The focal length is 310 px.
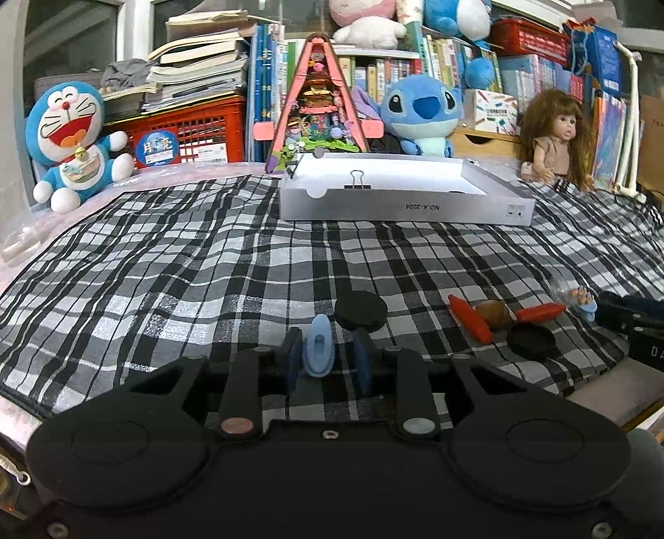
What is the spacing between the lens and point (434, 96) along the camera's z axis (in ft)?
1.43

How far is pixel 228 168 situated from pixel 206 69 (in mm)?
202

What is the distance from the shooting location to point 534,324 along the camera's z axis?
16.9 centimetres

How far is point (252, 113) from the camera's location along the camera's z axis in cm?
54.0

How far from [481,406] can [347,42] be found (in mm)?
699

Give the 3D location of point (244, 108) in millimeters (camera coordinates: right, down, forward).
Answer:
(-164, -294, 527)

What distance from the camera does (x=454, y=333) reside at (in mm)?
172

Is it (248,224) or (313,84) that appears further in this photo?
(313,84)

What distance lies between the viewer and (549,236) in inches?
11.61

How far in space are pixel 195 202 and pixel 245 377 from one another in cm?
33.6

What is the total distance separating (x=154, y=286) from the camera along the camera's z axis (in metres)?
0.20

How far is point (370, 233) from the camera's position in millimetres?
286

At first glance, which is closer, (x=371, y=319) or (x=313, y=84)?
(x=371, y=319)

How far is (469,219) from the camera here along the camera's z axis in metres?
0.31

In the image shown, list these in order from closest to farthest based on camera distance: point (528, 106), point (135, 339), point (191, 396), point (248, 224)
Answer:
point (191, 396) < point (135, 339) < point (248, 224) < point (528, 106)

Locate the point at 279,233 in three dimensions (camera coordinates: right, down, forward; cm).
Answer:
(-4.6, -2.6, 27.8)

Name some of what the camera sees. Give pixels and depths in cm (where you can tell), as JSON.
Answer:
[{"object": "clear capsule", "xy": [574, 295]}, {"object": "binder clip", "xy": [357, 180]}, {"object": "brown nut", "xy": [492, 314], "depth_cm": 17.1}, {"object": "red crate", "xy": [186, 132], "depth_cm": 52.7}, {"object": "black round lid", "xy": [361, 311], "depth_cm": 18.6}]

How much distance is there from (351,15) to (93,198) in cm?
66.8
